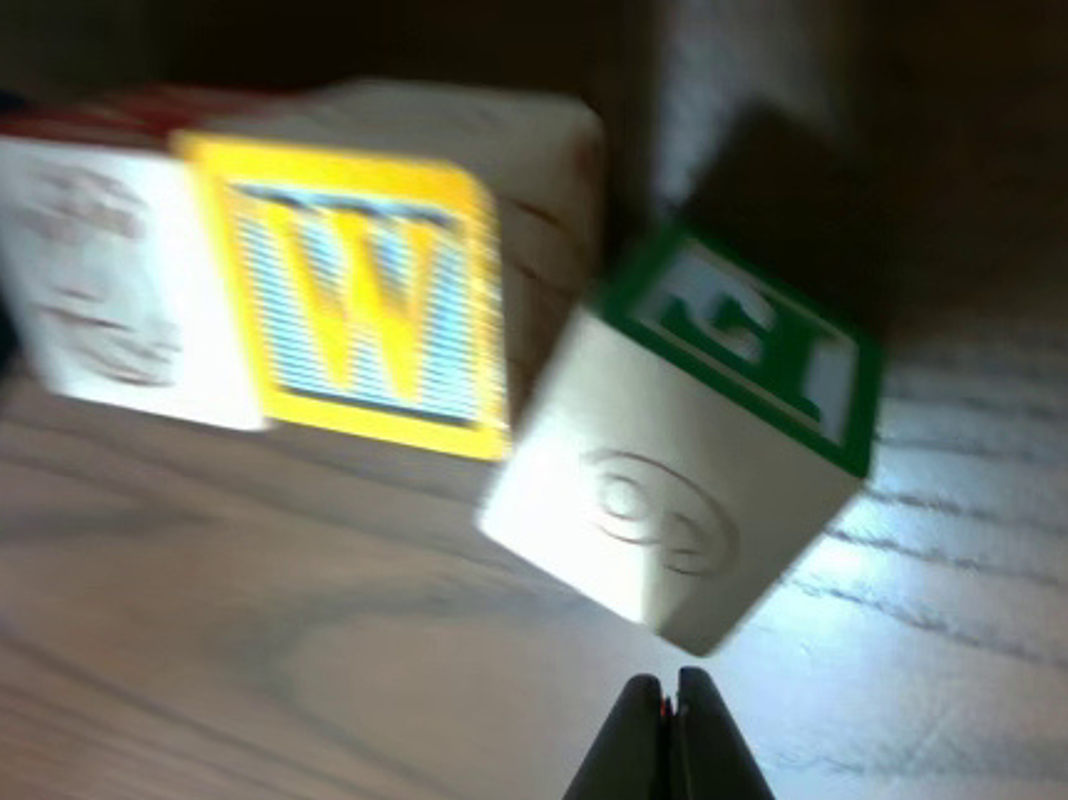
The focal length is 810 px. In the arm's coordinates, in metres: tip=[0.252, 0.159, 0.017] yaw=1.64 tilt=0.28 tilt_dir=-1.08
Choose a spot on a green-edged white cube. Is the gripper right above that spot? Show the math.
Green-edged white cube: pixel (686, 468)
Spot straight below the gripper: (706, 575)
Error right in the picture ≈ 0.003 m
Error up in the picture ≈ 0.038 m
Picture right, in the arm's axes = (cos(yaw), sin(yaw)) = (cos(1.64), sin(1.64)) = (-0.069, 0.998)
Picture up, in the arm's axes = (-sin(yaw), cos(yaw)) = (-0.998, -0.069)
Move = error right · picture right + error up · picture up = 0.003 · (-0.069, 0.998) + 0.038 · (-0.998, -0.069) = (-0.038, 0.000) m
Goal = tip + move = (0.252, 0.159) + (-0.038, 0.000) = (0.214, 0.159) m
Distance to move = √((-0.038)² + 0.000²) = 0.038 m
Lined up (within 0.02 m)? 0.038 ≥ 0.02, so no
